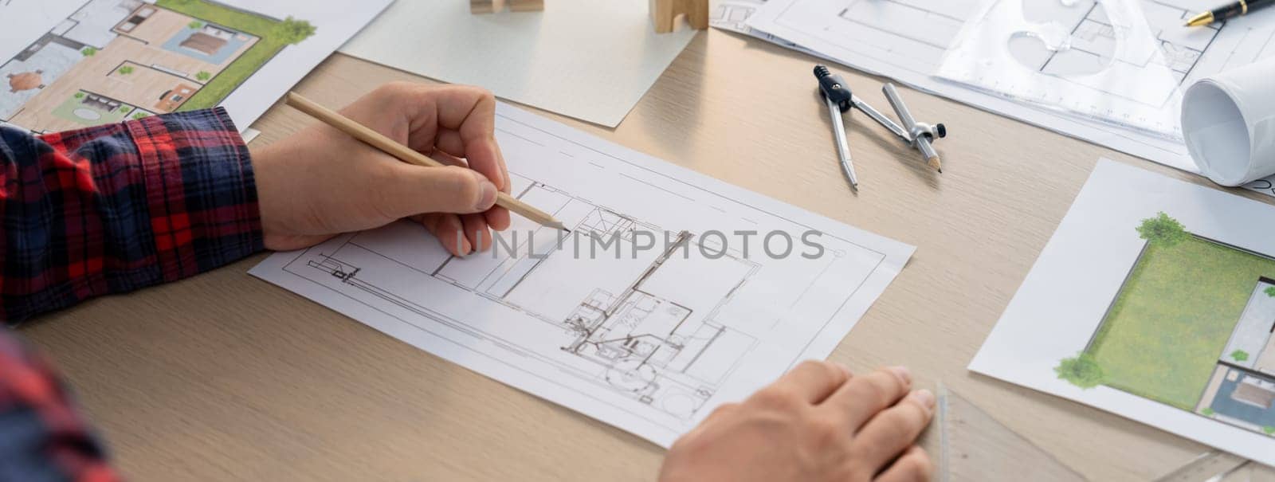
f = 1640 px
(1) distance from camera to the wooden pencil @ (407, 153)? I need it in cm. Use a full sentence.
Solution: The distance from the camera to the wooden pencil @ (407, 153) is 88.3 cm.
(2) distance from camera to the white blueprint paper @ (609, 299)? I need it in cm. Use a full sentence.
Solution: The distance from the camera to the white blueprint paper @ (609, 299) is 86.2 cm.
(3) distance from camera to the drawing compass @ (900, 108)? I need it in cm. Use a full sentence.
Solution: The distance from the camera to the drawing compass @ (900, 108) is 96.2 cm.
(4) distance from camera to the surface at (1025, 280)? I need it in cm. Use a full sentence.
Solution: The distance from the camera to the surface at (1025, 280) is 86.5 cm.
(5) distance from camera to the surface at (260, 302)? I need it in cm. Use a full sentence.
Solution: The distance from the camera to the surface at (260, 302) is 87.0 cm.
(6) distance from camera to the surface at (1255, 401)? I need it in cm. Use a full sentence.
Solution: The distance from the camera to the surface at (1255, 401) is 80.1 cm.
